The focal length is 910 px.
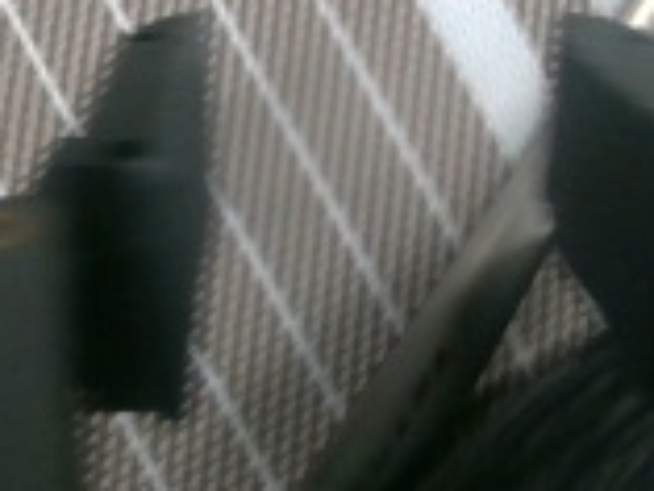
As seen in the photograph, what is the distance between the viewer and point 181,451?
122 mm

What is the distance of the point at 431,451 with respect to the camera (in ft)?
0.402

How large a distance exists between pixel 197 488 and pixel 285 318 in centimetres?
2.5

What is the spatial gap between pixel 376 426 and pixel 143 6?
2.57 inches

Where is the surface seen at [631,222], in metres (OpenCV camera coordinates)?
(0.030, -0.002, 0.088)

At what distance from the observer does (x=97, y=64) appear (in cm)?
12.2

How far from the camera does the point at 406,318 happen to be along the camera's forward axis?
12.5 cm

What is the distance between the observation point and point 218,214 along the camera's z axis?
123 millimetres

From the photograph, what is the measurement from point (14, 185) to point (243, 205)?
3.1cm

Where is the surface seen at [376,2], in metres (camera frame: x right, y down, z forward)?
(0.007, -0.034, 0.125)

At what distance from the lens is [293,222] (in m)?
0.124

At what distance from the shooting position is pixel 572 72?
0.096m

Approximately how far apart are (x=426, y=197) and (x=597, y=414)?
37 mm

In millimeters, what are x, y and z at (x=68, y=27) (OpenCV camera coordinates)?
(-35, -30, 122)

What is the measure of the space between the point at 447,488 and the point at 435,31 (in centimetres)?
6.2

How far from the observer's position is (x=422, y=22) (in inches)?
4.95

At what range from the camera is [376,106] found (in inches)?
4.91
